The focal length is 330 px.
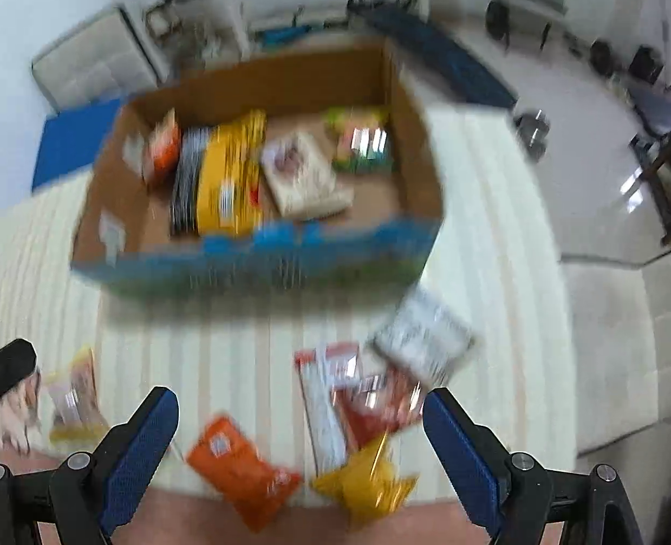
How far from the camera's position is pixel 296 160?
34.6 cm

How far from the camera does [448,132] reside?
387 mm

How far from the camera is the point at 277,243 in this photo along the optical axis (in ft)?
0.733

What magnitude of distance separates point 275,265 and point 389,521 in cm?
25.8

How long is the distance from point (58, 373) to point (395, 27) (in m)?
1.737

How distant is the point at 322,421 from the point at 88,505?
0.261 m

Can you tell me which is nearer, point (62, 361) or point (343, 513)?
point (343, 513)

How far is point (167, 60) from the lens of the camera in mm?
1450

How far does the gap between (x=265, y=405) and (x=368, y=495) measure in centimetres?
12.8

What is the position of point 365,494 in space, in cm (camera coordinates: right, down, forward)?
(2.9, 18.0, 22.8)

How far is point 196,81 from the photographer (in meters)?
0.323

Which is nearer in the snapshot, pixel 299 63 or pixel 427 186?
pixel 427 186

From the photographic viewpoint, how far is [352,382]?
29.5 cm

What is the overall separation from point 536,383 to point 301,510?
0.862ft

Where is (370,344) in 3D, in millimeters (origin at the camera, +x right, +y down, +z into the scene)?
(33, 66, 306)

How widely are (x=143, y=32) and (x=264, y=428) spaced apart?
1.896 metres

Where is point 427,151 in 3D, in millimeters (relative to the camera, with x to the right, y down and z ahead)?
(75, -97, 249)

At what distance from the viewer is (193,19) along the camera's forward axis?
134.3 cm

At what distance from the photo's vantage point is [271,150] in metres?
0.355

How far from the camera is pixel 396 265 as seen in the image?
273mm
